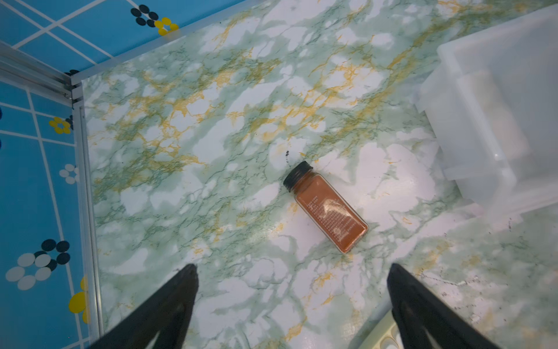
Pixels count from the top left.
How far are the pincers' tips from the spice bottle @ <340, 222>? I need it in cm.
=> 13.8 cm.
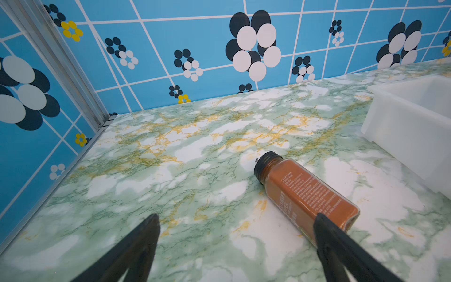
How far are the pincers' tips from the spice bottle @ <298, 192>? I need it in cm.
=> 9.6 cm.
